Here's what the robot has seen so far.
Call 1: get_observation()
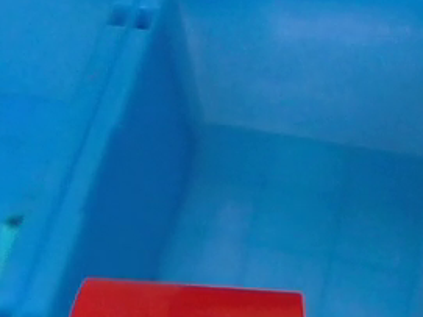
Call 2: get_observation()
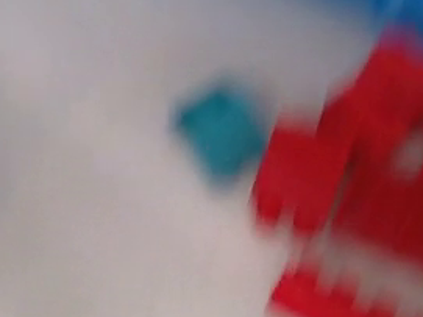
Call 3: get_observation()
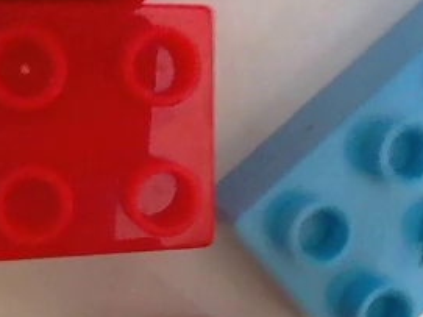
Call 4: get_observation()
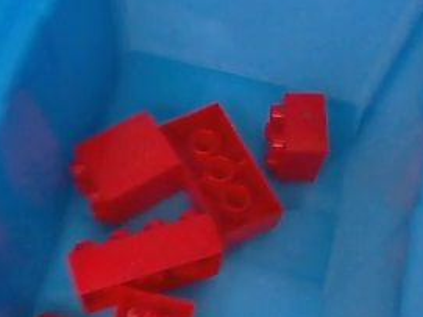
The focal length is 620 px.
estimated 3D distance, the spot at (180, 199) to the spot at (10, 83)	11 cm
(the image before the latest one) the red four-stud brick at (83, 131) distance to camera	7 cm
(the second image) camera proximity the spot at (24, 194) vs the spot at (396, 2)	The spot at (396, 2)
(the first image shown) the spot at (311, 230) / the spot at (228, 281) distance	5 cm
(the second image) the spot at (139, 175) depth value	29 cm
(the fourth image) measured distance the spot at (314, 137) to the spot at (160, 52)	10 cm
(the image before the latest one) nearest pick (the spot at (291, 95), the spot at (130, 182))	The spot at (130, 182)
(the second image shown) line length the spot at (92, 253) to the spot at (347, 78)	14 cm
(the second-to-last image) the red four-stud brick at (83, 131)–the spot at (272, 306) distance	5 cm
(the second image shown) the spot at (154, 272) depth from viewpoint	28 cm
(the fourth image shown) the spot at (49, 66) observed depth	23 cm
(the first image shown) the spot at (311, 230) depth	32 cm
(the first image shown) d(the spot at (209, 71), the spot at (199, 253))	9 cm
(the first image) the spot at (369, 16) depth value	27 cm
